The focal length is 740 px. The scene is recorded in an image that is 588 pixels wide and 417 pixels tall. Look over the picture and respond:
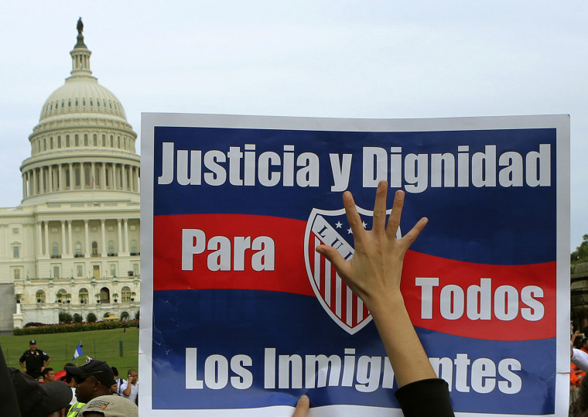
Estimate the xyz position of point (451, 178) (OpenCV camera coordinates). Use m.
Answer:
(0.41, -0.08, 1.91)

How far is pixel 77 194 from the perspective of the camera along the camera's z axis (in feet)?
262

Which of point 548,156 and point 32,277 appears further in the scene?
point 32,277

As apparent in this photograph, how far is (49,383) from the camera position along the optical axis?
9.81 ft

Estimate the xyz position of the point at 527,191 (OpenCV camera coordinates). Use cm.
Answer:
(60, -4, 189)

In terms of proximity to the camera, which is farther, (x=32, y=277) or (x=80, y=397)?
(x=32, y=277)

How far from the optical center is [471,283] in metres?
1.88

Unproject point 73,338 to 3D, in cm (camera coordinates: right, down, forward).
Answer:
(-1033, 610, 3456)

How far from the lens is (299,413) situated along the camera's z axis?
70.4 inches

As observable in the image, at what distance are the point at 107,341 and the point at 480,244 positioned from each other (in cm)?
3138

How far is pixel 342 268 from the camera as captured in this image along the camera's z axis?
1.55 metres

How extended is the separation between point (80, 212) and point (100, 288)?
12.9m

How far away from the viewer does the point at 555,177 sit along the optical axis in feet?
6.18

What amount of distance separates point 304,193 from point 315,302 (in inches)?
11.0

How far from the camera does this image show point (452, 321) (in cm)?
187

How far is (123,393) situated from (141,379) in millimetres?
7313

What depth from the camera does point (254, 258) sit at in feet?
6.25

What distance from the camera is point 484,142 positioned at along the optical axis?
1.90 meters

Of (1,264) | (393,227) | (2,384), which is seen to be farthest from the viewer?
(1,264)

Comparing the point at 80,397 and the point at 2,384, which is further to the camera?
the point at 80,397

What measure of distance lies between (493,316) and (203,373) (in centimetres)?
75

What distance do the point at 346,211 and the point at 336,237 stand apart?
0.27 meters

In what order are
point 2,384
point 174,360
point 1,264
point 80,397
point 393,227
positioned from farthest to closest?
point 1,264, point 80,397, point 174,360, point 393,227, point 2,384
